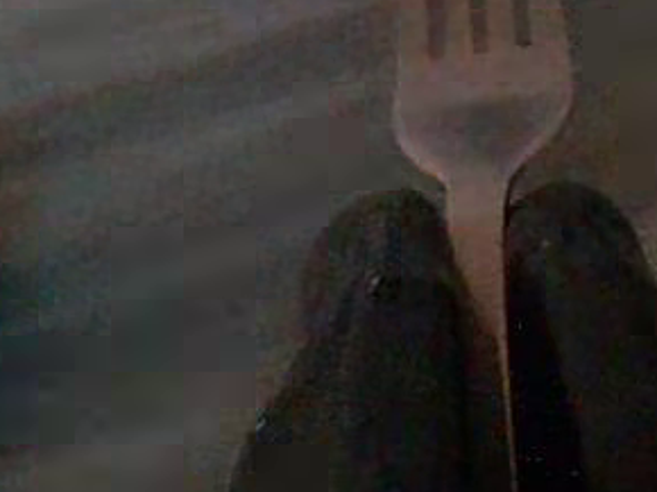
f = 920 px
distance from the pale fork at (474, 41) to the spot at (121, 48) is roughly 26.1 cm
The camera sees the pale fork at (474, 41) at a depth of 12.3 cm.
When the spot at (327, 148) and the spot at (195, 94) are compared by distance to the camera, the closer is the spot at (327, 148).
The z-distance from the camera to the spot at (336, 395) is 6.8 cm.
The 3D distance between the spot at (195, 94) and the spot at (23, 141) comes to 6.0 cm.
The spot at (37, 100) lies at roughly 34.1 cm from the camera.
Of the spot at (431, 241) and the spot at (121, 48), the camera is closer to the spot at (431, 241).
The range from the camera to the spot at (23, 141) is 31.5 cm.
